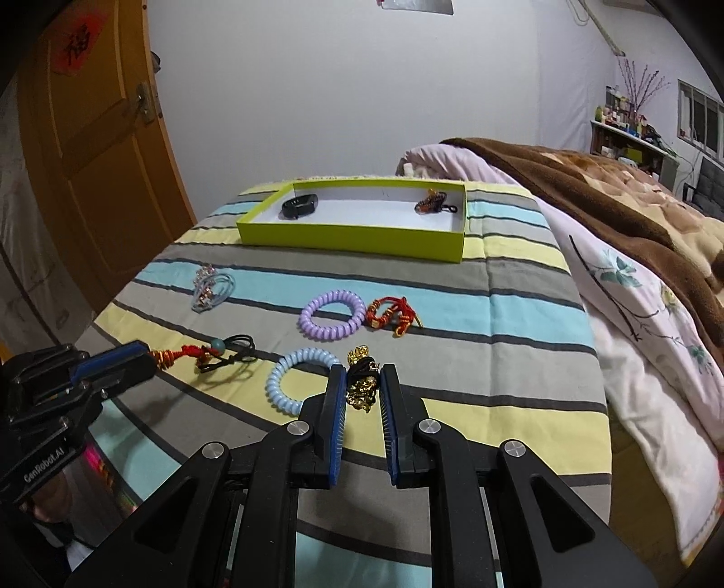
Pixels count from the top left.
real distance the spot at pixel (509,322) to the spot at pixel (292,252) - 24.0 cm
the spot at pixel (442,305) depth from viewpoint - 22.2 cm
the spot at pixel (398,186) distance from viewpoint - 37.6 cm
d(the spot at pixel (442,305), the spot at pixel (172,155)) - 112.6 cm
